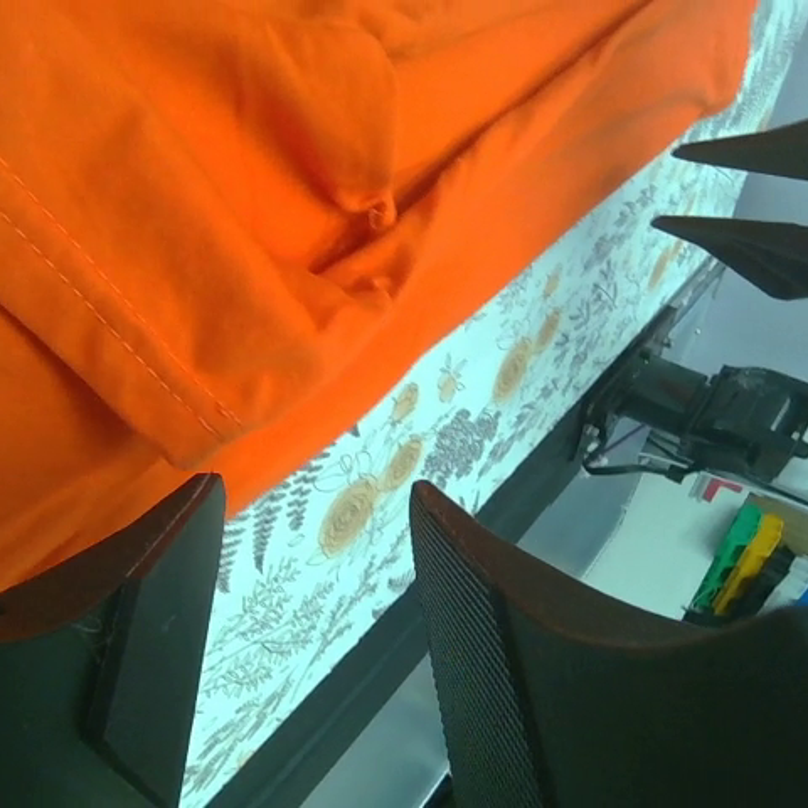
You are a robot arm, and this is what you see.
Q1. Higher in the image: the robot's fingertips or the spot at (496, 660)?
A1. The robot's fingertips.

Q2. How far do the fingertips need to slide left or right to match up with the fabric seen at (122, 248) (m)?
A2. Left: 0.04 m.

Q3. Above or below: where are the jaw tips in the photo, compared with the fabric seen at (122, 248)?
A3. Below.

